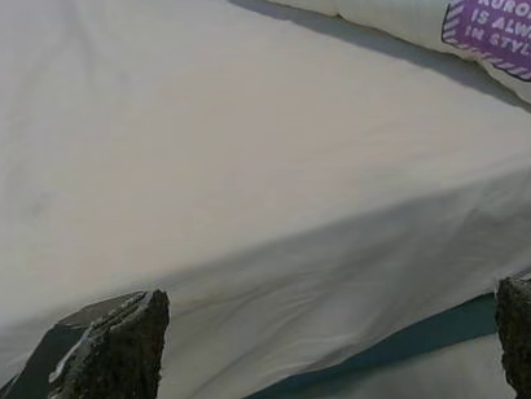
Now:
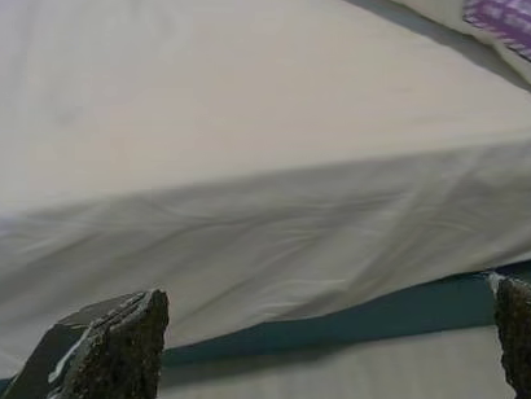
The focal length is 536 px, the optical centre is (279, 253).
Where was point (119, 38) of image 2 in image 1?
[75, 108]
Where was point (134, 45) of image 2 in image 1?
[92, 115]
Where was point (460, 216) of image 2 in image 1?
[468, 250]
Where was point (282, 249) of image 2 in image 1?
[286, 313]
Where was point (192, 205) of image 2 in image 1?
[183, 288]
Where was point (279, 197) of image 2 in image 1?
[274, 266]
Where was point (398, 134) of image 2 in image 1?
[391, 179]
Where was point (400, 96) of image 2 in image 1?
[387, 135]
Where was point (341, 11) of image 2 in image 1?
[308, 43]
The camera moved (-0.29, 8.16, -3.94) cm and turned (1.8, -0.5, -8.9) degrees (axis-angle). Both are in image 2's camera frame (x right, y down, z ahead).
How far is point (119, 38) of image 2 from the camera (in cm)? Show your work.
Same point in image 1: (75, 108)
Lens distortion: small
Without the rotation = (75, 108) rotated by (-1.8, 0.5, 8.9) degrees = (105, 97)
Shift in y = 97 - 38 = 59 px
Pixels from centre = 97 - 253 = -156 px
Depth = (focal length · move down - pixels from centre · move ahead) / shift = (536 · 8.16 - (-156) · (-3.94)) / 59 = (4373.76 - 614.64) / 59 = 3759.12 / 59 = 63.7 cm
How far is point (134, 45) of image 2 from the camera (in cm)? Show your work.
Same point in image 1: (92, 115)
Lens distortion: small
Without the rotation = (92, 115) rotated by (-1.8, 0.5, 8.9) degrees = (121, 107)
Shift in y = 107 - 45 = 62 px
Pixels from centre = 107 - 253 = -146 px
Depth = (focal length · move down - pixels from centre · move ahead) / shift = (536 · 8.16 - (-146) · (-3.94)) / 62 = (4373.76 - 575.24) / 62 = 3798.52 / 62 = 61.3 cm
